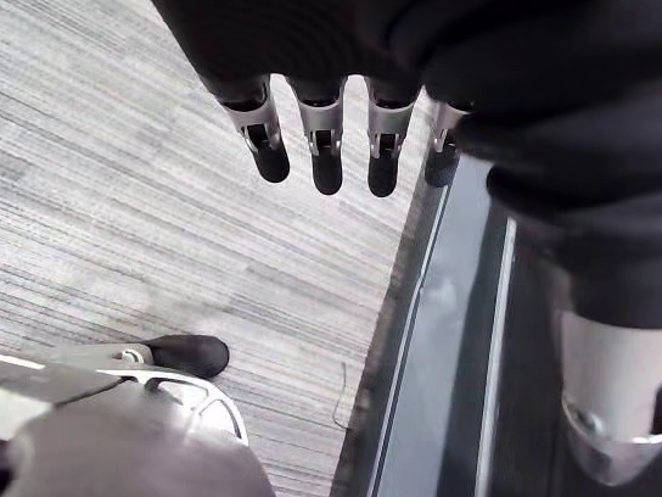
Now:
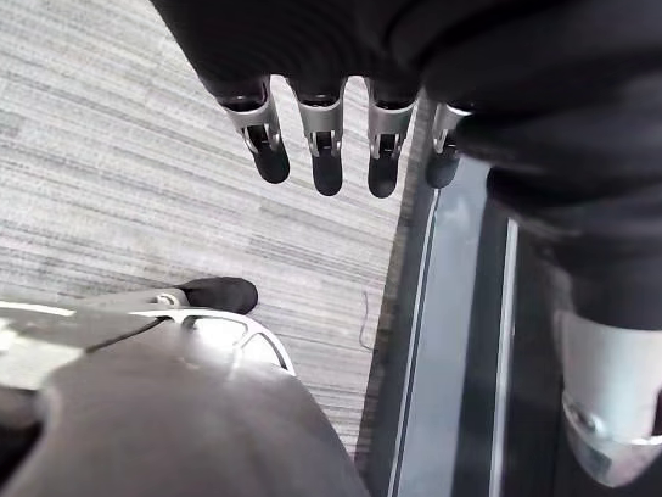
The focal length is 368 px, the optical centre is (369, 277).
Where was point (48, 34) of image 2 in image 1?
[71, 93]
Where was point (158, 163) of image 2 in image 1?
[153, 218]
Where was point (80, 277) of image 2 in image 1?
[50, 322]
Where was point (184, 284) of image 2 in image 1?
[153, 340]
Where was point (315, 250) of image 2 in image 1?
[298, 315]
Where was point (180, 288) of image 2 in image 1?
[147, 344]
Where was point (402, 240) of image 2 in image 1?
[388, 313]
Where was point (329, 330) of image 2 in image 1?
[301, 402]
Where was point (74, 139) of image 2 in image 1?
[75, 188]
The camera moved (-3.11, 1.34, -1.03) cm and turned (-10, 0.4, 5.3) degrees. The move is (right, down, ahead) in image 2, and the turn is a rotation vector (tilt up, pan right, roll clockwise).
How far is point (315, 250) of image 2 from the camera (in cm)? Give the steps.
Same point in image 1: (298, 315)
Lens distortion: small
Without the rotation = (298, 315) rotated by (10, -0.4, -5.3) degrees = (296, 257)
Disparity in x = 296 - 315 = -19 px
Pixels from centre = 296 - 369 = -73 px
Depth = (focal length · move right - pixels from centre · move ahead) / disparity = (368 · (-3.11) - (-73) · (-1.03)) / (-19) = (-1144.48 - 75.19) / (-19) = -1219.67 / (-19) = 64.2 cm
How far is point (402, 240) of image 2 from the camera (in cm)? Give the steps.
Same point in image 1: (388, 313)
Lens distortion: small
Without the rotation = (388, 313) rotated by (10, -0.4, -5.3) degrees = (386, 247)
Disparity in x = 386 - 402 = -16 px
Pixels from centre = 386 - 369 = 17 px
Depth = (focal length · move right - pixels from centre · move ahead) / disparity = (368 · (-3.11) - 17 · (-1.03)) / (-16) = (-1144.48 - (-17.51)) / (-16) = -1126.97 / (-16) = 70.4 cm
